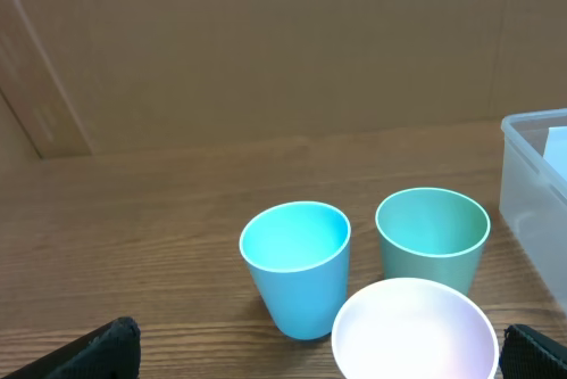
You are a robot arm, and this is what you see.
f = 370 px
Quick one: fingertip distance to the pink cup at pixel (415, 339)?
14.4 centimeters
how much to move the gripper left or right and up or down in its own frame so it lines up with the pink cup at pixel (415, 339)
right 5.5 centimeters, then down 9.6 centimeters
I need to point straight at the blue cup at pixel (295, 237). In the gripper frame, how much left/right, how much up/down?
left 2.2 centimeters, then down 7.7 centimeters
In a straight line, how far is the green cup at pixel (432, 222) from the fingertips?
21.6 centimeters
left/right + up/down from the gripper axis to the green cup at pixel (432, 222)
right 8.6 centimeters, then down 6.8 centimeters
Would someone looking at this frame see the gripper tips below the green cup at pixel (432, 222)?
yes
